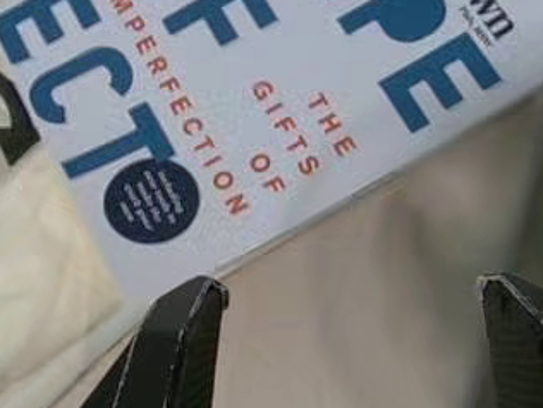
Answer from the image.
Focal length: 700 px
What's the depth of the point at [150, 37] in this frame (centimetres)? 28.8
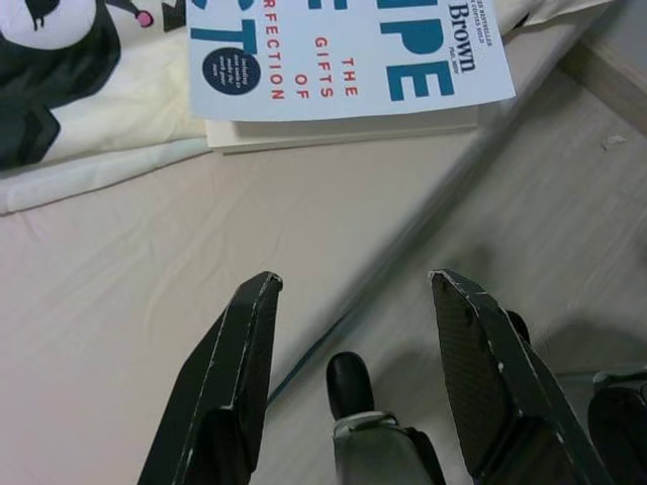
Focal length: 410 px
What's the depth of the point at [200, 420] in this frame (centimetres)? 6.5
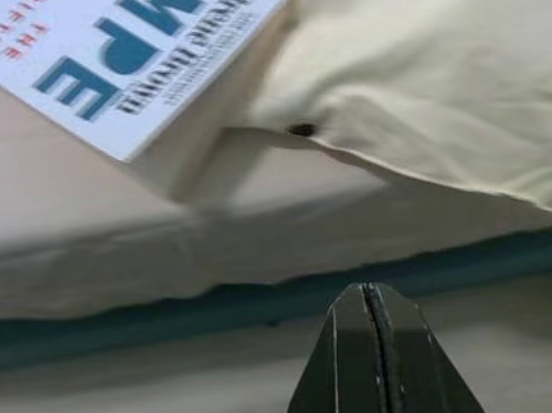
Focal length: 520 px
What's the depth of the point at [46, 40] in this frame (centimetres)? 30.1
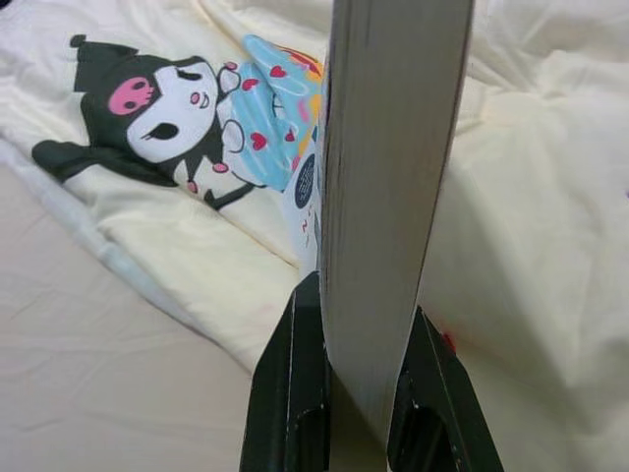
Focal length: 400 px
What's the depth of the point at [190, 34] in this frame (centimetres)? 36.3
